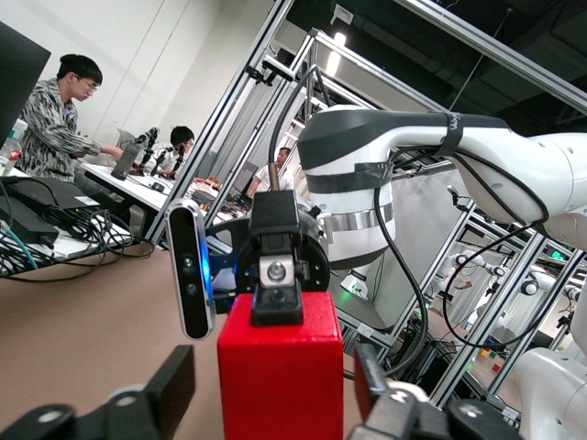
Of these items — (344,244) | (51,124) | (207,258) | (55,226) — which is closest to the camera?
(207,258)

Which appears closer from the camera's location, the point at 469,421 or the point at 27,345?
the point at 469,421

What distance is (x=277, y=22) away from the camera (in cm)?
118.7

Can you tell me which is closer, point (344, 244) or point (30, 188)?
point (344, 244)

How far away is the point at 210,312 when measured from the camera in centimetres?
26.7

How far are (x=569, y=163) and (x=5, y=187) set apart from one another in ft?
3.941

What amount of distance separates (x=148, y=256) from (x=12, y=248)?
43.1 centimetres

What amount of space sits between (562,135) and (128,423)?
0.566 meters

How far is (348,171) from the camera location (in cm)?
39.6

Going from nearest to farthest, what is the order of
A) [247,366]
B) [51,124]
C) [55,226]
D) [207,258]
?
[247,366] < [207,258] < [55,226] < [51,124]

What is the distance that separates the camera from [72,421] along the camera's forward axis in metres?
0.102

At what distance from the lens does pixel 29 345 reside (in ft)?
1.821

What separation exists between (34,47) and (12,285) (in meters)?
0.635

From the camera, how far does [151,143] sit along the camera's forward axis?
243.9 cm

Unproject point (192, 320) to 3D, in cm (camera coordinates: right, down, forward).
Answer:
(-7.8, 7.3, 26.7)

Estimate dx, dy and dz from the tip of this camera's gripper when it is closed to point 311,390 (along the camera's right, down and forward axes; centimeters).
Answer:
(1.7, 0.8, -1.4)

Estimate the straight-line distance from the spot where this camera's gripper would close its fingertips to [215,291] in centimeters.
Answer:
12.2

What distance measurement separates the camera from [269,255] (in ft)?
0.582

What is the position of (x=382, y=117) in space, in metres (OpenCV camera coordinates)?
(0.097, -0.119, 0.396)

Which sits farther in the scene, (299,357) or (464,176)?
(464,176)

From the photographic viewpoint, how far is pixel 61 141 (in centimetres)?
218.3

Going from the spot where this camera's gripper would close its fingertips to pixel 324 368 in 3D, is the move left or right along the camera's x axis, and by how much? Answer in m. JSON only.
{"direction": "right", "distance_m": 0.022}

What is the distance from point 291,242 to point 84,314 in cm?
68.2

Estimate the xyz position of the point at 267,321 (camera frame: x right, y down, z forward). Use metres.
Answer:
(-0.013, 0.043, 0.157)

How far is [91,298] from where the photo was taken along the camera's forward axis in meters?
0.764

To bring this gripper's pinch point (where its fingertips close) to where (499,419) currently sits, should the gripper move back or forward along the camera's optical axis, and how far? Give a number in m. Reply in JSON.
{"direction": "back", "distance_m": 0.066}
